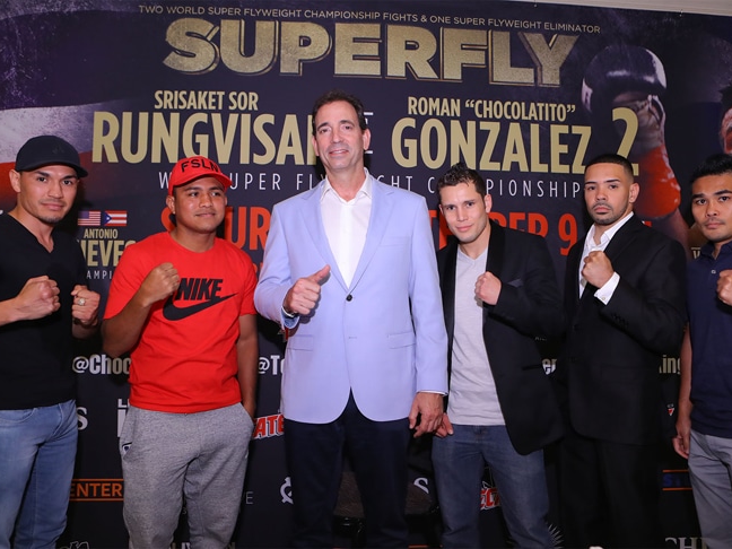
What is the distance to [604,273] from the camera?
2118 mm

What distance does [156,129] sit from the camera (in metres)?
3.21

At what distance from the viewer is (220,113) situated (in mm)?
3220

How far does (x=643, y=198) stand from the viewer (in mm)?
3260

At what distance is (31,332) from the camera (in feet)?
7.48

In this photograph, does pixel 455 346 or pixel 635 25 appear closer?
pixel 455 346

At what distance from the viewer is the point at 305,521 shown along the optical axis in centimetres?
212

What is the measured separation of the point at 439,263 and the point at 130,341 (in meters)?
1.37

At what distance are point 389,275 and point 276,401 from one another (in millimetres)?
1421

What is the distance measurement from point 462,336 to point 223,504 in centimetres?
125

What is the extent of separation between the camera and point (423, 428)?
2113 mm

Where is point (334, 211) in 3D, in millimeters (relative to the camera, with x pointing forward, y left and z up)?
(2278, 128, 262)

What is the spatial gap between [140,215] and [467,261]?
6.35ft

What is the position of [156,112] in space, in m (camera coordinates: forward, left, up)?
(3.22, 1.22, 0.94)

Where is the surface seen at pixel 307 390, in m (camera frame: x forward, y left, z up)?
(2.12, 0.22, -0.45)

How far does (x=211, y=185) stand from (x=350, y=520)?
5.75 ft

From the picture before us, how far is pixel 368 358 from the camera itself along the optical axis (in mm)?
2101

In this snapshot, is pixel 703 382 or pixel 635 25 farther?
pixel 635 25

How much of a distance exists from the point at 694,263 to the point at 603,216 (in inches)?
18.4

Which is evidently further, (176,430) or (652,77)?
(652,77)

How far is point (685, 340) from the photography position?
8.19 ft
